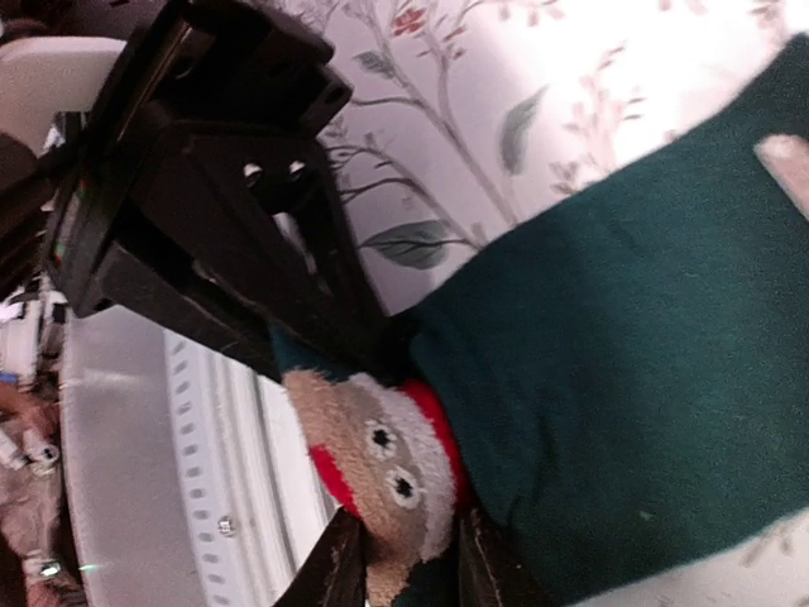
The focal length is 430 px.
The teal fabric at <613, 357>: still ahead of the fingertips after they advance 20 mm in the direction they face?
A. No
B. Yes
A
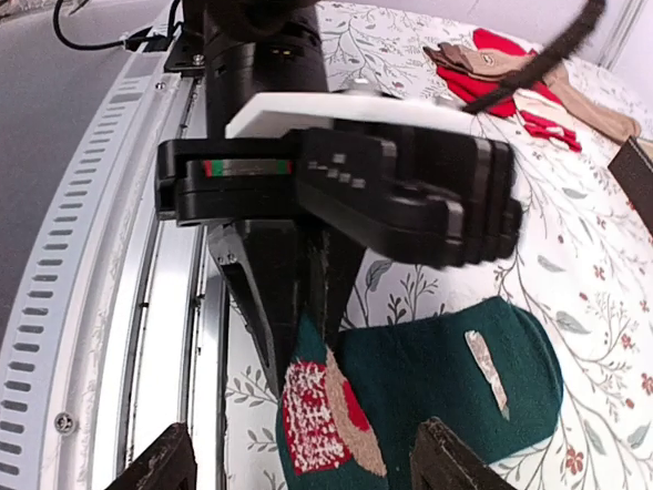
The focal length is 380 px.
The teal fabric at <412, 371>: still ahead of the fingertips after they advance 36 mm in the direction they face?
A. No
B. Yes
B
